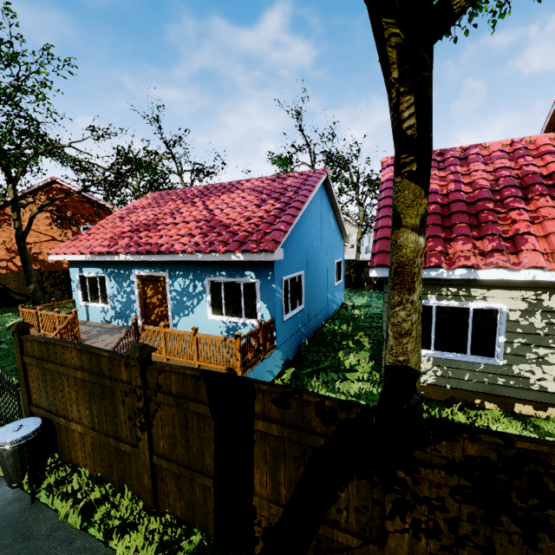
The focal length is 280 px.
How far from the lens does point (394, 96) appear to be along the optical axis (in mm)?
3018

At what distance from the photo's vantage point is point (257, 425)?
320 centimetres

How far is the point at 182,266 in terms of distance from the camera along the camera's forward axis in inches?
374

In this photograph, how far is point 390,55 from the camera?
2826mm

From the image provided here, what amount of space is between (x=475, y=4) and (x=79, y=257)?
13392mm

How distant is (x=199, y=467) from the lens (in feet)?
12.3

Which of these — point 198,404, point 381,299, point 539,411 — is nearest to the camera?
point 198,404

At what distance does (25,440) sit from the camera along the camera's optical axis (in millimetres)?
4754

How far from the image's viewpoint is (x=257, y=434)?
326cm

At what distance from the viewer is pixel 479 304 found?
6.24 m

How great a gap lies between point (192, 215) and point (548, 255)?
34.1 feet

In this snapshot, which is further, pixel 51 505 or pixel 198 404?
pixel 51 505

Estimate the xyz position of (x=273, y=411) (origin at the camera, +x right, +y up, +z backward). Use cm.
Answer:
(-4, -151, -312)

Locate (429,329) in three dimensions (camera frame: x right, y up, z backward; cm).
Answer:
(372, -128, -678)

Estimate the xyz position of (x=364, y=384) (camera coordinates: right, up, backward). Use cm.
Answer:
(247, -303, -785)

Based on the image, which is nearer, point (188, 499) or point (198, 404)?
point (198, 404)

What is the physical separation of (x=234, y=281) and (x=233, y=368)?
287 cm

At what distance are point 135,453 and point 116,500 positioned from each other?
0.91 meters

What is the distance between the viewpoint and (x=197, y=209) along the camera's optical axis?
1123cm

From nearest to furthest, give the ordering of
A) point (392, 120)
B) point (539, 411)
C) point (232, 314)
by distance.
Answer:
1. point (392, 120)
2. point (539, 411)
3. point (232, 314)

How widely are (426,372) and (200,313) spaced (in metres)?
6.89

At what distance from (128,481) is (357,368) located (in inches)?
261

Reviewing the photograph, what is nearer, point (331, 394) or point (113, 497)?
point (113, 497)
